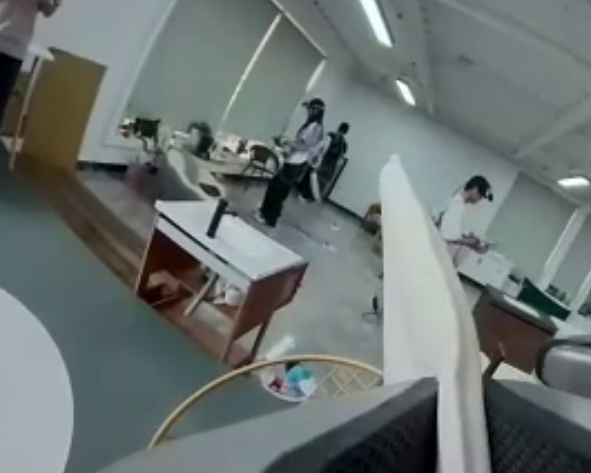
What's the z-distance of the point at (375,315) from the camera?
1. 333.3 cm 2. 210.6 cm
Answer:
1
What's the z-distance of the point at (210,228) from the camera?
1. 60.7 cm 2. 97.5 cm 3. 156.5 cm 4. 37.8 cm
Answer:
3
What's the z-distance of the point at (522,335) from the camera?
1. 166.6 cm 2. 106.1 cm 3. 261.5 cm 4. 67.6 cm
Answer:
3
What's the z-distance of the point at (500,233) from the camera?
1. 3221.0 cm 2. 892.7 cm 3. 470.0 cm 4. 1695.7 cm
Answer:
3
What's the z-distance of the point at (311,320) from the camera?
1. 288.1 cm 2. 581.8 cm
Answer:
1
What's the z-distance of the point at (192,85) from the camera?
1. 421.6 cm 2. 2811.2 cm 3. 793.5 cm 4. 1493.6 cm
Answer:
1
